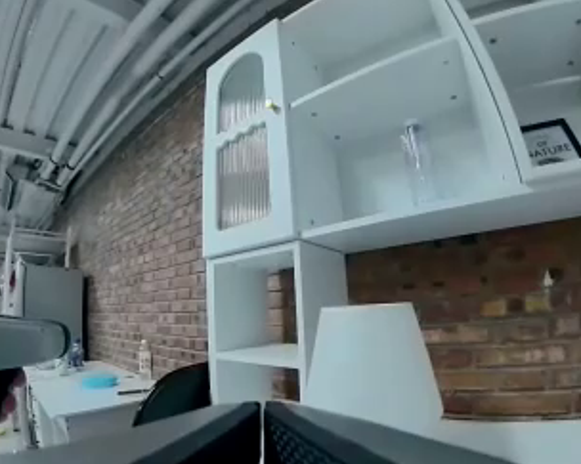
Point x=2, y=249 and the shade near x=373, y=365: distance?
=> 4320 millimeters
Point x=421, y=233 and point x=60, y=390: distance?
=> 1600 millimeters
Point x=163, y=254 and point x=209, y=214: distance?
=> 852 millimeters
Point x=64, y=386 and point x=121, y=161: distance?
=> 1695 millimeters
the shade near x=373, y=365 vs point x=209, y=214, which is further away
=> point x=209, y=214
